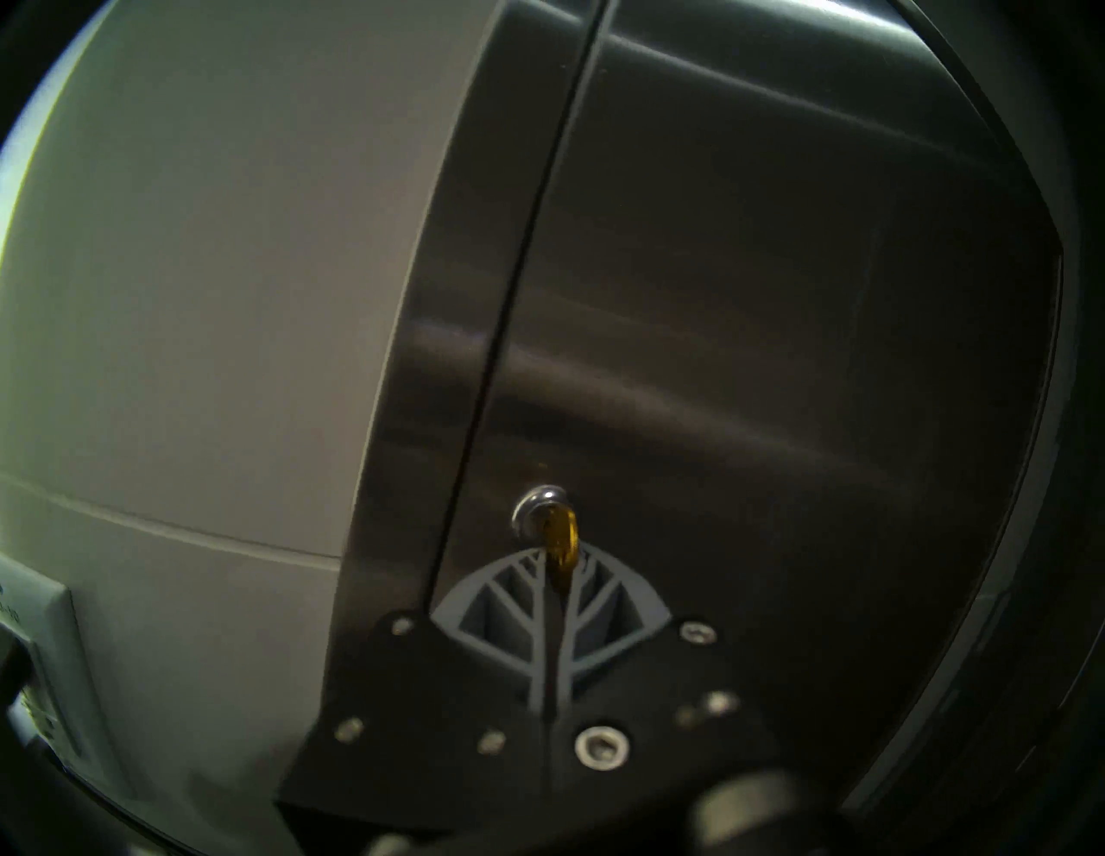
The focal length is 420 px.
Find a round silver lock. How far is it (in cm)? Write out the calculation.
Location: (535, 508)
Edges: (514, 535), (557, 486)
Size in the image = sqrt((557 - 514)^2 + (535 - 486)^2) = 65 px
Real size ≈ 1.8 cm
Depth = focal length * real size / size in the image = 420 * 1.8 / 65 = 11.6 cm
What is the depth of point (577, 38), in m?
0.084
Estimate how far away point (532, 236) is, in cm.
9.4
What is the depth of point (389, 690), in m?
0.062
